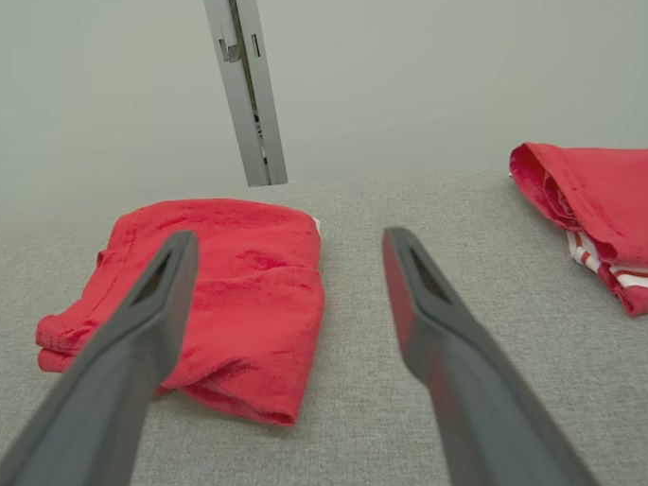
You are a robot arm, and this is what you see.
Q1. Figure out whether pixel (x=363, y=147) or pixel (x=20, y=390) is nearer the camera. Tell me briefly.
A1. Of pixel (x=20, y=390) and pixel (x=363, y=147), nearest the camera position is pixel (x=20, y=390).

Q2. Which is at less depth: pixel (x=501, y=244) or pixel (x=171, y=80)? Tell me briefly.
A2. In the comparison between pixel (x=501, y=244) and pixel (x=171, y=80), the closer to the camera is pixel (x=501, y=244).

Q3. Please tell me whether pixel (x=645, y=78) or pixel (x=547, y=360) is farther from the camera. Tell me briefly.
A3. Depth comparison of pixel (x=645, y=78) and pixel (x=547, y=360): the farther is pixel (x=645, y=78).

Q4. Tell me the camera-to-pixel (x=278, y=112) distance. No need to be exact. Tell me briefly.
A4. Pixel (x=278, y=112) has a depth from the camera of 78 centimeters.

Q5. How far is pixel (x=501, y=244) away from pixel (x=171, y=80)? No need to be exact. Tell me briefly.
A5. From pixel (x=501, y=244) to pixel (x=171, y=80) it is 62 centimeters.

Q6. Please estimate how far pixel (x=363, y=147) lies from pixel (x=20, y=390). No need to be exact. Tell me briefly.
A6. The distance from pixel (x=363, y=147) to pixel (x=20, y=390) is 64 centimeters.

